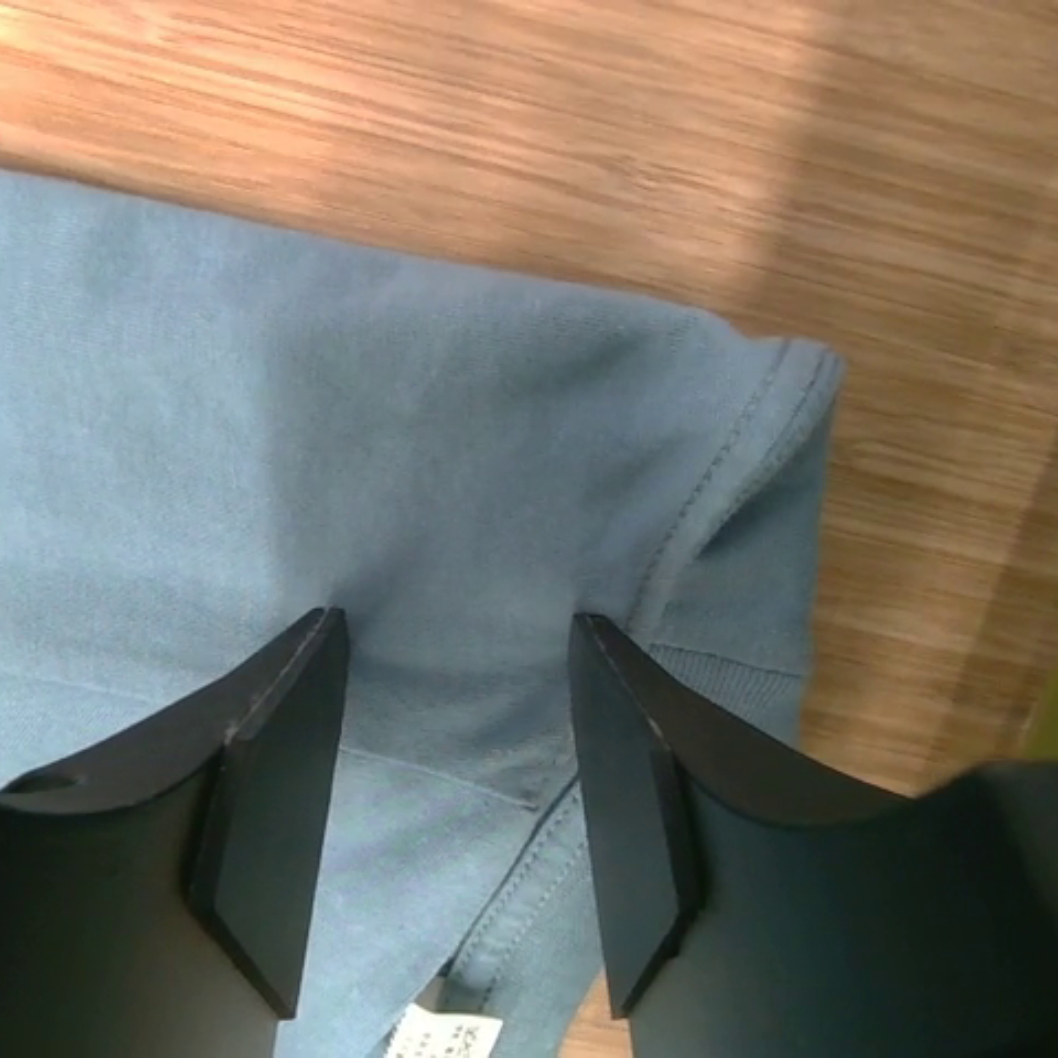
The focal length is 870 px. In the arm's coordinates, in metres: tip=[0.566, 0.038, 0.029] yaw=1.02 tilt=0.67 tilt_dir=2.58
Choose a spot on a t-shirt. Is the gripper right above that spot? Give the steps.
T-shirt: pixel (91, 397)
Going straight down, the gripper lands at: (452, 627)
Offset right in the image ≈ -0.060 m
Offset up in the image ≈ 0.039 m
Image right, in the arm's axes = (cos(yaw), sin(yaw)) = (cos(1.02), sin(1.02)) = (0.523, 0.852)
Image up, in the arm's axes = (-sin(yaw), cos(yaw)) = (-0.852, 0.523)
Move = offset right · image right + offset up · image up = -0.060 · (0.523, 0.852) + 0.039 · (-0.852, 0.523) = (-0.065, -0.031) m
New position = tip + move = (0.566, 0.038) + (-0.065, -0.031) = (0.501, 0.007) m
Length of the move = √((-0.065)² + (-0.031)²) = 0.072 m
Lined up (within 0.02 m)? 0.072 ≥ 0.02, so no
